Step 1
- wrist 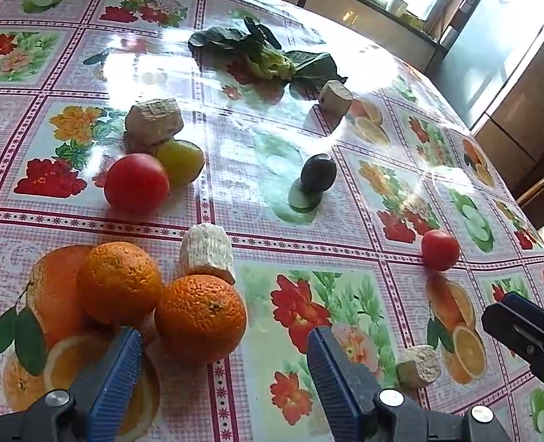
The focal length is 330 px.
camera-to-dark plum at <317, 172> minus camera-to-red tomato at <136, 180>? Approx. 0.077 meters.
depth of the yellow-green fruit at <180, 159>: Approx. 0.175 meters.
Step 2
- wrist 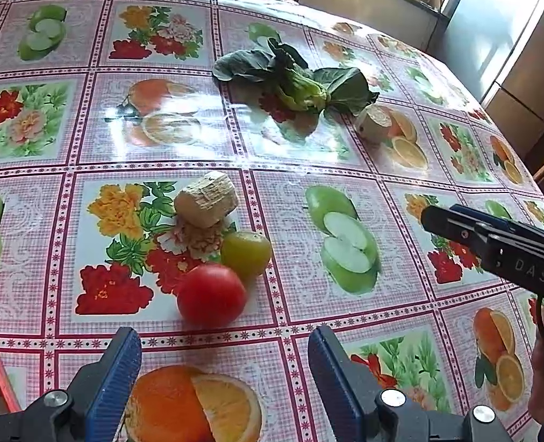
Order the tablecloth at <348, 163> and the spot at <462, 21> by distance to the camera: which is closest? The tablecloth at <348, 163>.
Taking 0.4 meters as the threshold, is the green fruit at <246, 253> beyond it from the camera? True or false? False.
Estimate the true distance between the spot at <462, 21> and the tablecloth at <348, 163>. Approx. 1.673 meters.
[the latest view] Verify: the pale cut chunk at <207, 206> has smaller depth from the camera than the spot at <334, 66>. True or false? True.
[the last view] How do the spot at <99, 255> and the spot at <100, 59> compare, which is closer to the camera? The spot at <99, 255>.
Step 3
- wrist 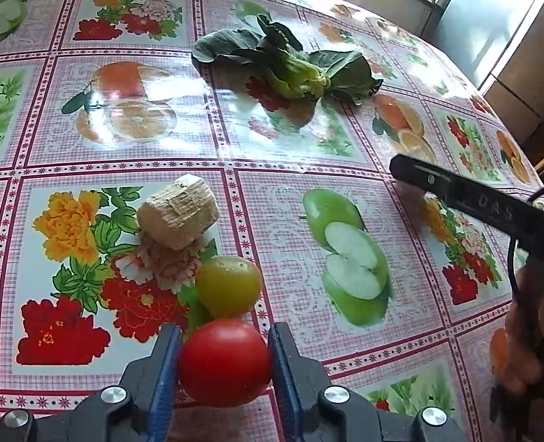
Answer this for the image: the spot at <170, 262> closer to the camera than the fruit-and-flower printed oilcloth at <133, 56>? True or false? True.
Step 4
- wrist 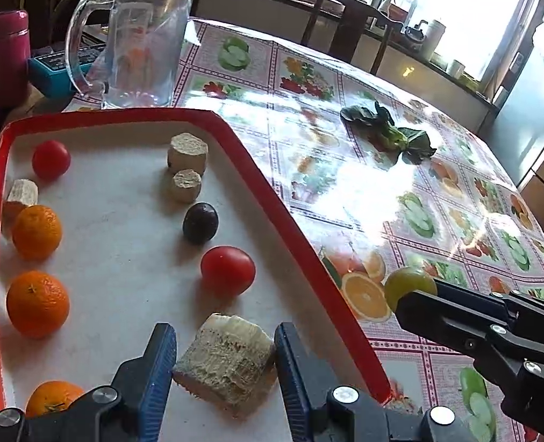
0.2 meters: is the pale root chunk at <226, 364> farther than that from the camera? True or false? False.
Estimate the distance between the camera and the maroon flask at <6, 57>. Approx. 0.276 meters.
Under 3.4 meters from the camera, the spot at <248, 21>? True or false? True.
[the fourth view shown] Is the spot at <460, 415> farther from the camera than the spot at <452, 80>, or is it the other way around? The spot at <452, 80>.
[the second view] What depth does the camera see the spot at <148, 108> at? Approx. 0.248 meters.
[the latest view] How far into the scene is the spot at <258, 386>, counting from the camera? Approx. 0.101 meters.
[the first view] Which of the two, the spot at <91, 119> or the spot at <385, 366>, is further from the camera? The spot at <91, 119>.
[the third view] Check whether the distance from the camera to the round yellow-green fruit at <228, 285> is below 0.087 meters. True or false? False.
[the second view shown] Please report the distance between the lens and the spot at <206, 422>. Approx. 0.131 meters.
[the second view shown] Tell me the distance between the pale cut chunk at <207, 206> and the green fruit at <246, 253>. Approx. 0.035 meters.
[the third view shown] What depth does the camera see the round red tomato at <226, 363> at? Approx. 0.097 meters.
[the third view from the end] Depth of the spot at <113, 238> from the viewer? Approx. 0.174 meters.
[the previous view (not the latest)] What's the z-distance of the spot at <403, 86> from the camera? Approx. 0.342 meters.
